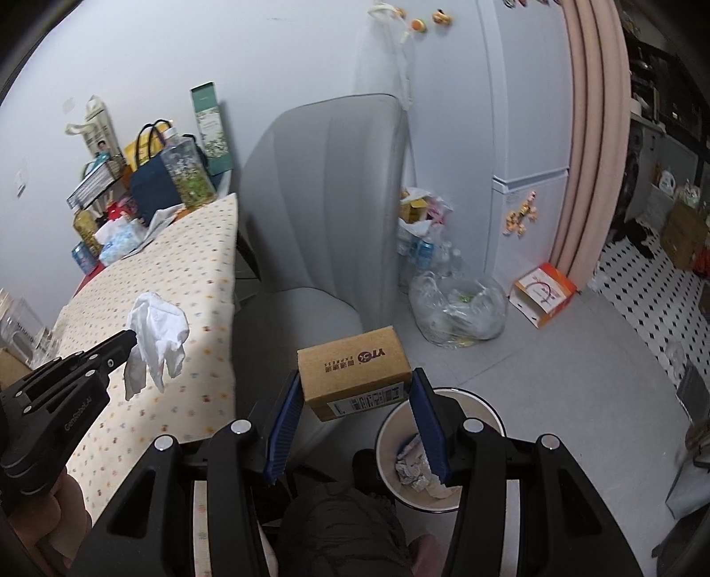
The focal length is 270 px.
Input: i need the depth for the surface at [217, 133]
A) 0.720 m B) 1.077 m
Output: A)
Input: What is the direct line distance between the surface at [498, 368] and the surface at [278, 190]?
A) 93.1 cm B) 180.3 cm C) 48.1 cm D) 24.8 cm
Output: A)
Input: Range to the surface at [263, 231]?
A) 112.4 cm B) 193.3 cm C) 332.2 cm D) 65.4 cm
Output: D)
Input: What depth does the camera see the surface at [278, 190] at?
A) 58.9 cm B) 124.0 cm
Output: A)
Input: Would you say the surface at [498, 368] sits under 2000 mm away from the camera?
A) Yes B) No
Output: A)
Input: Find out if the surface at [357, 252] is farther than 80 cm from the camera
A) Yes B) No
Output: B)
